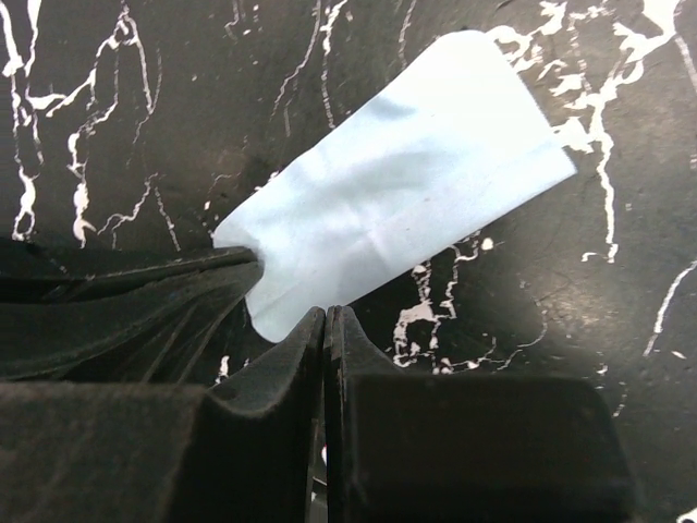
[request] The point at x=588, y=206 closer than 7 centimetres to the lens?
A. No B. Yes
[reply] A
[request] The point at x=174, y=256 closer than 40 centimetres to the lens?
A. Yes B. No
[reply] A
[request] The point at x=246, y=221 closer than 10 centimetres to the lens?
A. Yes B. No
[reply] B
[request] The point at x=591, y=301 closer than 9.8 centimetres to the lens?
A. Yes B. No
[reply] B
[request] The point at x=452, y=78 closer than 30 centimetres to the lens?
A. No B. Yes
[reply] B
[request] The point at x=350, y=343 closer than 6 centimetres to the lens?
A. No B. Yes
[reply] A
